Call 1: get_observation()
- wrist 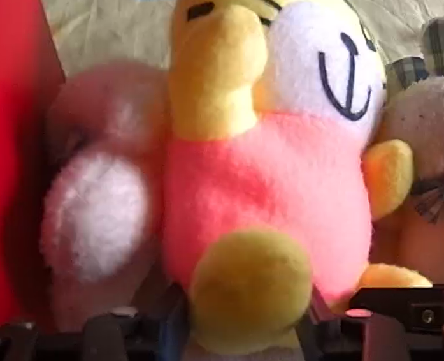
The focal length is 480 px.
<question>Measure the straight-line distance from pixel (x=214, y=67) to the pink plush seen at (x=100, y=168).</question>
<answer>0.050 metres</answer>
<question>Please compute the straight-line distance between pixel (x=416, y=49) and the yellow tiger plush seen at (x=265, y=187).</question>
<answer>0.210 metres</answer>
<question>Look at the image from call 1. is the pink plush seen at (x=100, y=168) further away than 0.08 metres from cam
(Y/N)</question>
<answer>Y</answer>
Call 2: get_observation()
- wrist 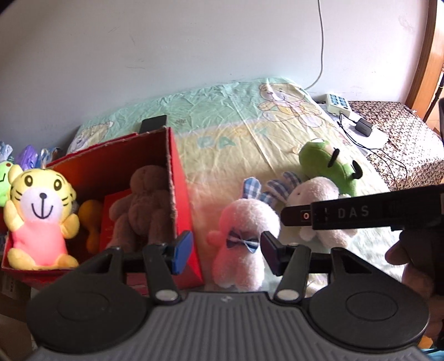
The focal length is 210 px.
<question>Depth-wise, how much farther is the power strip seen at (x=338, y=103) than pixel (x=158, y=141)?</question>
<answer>0.401 metres</answer>
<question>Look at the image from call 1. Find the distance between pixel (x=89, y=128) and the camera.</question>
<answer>0.178 metres</answer>
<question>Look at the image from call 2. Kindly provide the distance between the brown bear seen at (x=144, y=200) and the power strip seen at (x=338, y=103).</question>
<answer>0.777 metres</answer>
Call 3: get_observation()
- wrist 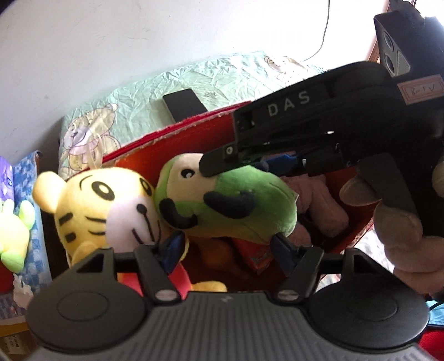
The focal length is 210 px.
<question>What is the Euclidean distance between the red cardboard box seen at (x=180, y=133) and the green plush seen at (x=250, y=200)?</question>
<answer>0.110 metres</answer>
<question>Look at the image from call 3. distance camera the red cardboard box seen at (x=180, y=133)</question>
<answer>0.209 metres</answer>
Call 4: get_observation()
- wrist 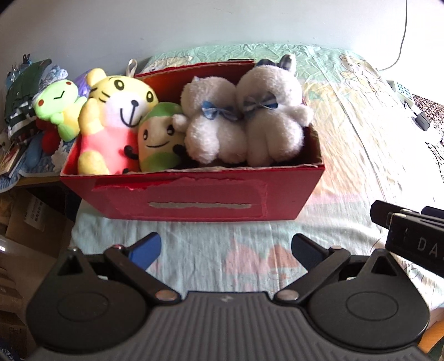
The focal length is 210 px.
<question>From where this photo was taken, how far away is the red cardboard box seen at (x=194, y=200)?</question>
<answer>0.219 metres</answer>
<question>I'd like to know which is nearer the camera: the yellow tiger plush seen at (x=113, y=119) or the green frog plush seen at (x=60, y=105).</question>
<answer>the yellow tiger plush</answer>
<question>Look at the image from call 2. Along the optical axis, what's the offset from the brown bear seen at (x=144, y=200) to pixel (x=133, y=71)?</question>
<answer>0.277 metres</answer>
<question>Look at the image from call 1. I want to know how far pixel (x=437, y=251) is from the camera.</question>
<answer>0.197 metres</answer>
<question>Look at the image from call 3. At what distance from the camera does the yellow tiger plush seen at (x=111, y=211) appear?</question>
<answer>0.126 metres</answer>
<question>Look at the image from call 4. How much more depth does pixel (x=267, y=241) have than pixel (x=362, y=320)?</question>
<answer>0.224 metres</answer>
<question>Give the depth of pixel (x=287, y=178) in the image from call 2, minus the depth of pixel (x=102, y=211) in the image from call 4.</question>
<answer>0.078 metres</answer>
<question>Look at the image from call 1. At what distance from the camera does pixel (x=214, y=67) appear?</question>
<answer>0.148 metres</answer>
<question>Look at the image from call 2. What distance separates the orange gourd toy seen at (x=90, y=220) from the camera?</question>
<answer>0.276 metres</answer>
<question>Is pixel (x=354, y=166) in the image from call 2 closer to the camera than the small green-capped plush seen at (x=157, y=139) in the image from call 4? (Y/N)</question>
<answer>N</answer>
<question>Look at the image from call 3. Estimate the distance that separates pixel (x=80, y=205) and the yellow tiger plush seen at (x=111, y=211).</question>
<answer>0.023 metres</answer>
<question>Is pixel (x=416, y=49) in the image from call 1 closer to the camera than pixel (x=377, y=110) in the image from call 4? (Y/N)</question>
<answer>Y</answer>
